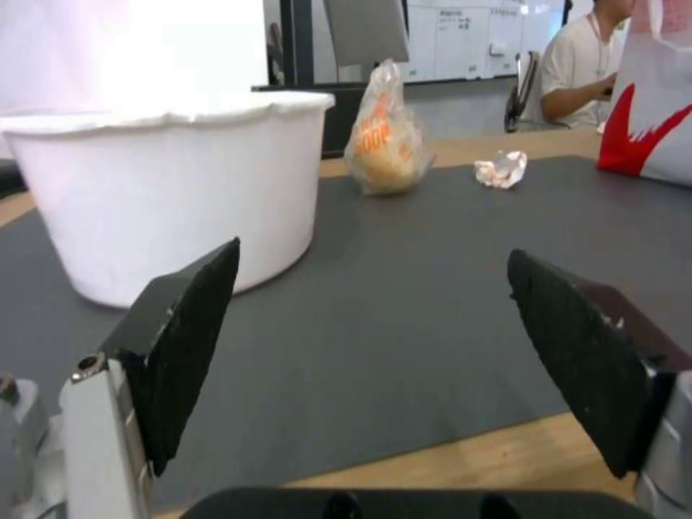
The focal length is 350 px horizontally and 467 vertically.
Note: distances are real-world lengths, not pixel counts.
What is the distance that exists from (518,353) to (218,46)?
26.43 inches

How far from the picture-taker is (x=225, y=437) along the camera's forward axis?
0.478ft

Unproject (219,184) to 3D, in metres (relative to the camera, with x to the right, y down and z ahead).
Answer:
(-0.070, -0.032, 0.194)

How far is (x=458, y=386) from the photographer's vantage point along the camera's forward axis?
0.541 feet

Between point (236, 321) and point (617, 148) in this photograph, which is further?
point (617, 148)

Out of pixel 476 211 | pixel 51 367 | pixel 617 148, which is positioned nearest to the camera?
pixel 51 367

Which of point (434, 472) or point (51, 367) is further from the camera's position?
point (51, 367)

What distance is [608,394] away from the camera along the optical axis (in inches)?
3.12

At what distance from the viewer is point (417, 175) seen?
0.390 m

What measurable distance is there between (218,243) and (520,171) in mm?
351

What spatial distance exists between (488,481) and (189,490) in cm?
11.1

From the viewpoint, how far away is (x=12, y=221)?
1.199ft

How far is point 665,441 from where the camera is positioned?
68 millimetres

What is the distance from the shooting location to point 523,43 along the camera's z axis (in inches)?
115.55

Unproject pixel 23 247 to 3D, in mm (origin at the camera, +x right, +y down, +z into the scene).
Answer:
(-283, -9, 304)

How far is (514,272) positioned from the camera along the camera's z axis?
118 millimetres

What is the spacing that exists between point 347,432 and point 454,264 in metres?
0.151

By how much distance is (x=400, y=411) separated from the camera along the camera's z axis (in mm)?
155

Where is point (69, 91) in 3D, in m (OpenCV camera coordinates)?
(-0.503, -0.233, 0.630)

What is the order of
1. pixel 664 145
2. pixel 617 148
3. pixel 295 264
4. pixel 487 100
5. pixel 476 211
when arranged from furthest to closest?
pixel 487 100 > pixel 617 148 > pixel 664 145 > pixel 476 211 > pixel 295 264

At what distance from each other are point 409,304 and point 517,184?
0.284 metres

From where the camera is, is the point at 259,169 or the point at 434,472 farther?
the point at 259,169

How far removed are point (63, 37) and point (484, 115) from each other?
3.178 metres
